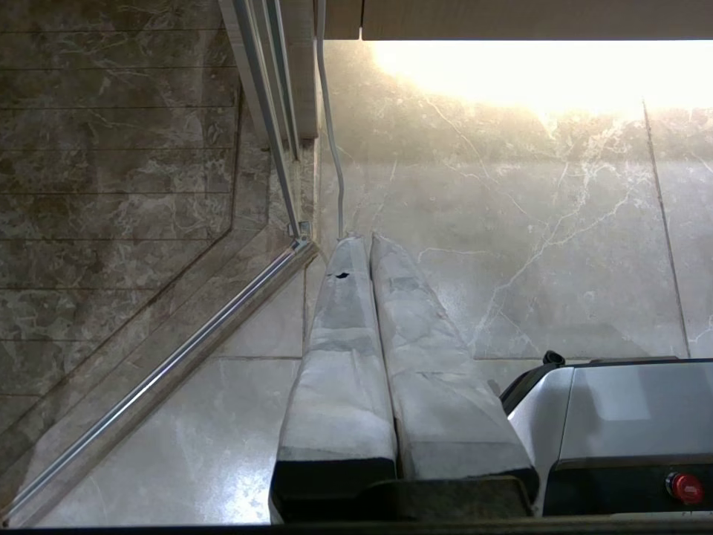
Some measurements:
What's the range from the camera to the spot at pixel (279, 317)? Report lengths in centimeters.
=> approx. 74.1 centimetres
Which is the more faraway one, the spot at pixel (224, 400) or the spot at pixel (213, 25)?
=> the spot at pixel (213, 25)
Between the spot at pixel (547, 429) and the spot at pixel (21, 33), which is at greater depth?
=> the spot at pixel (21, 33)
Could you estimate how far the spot at pixel (239, 331) is from the camera? Report lengths in centimeters.
=> approx. 73.2 centimetres
At what distance from the camera does the spot at pixel (496, 255) appear? Report lengths in centimeters.
=> approx. 78.7 centimetres
If I drew a straight line from the spot at pixel (547, 429) to the spot at pixel (239, 331), how long would it be? Report lengths in centimeters.
=> approx. 45.2 centimetres
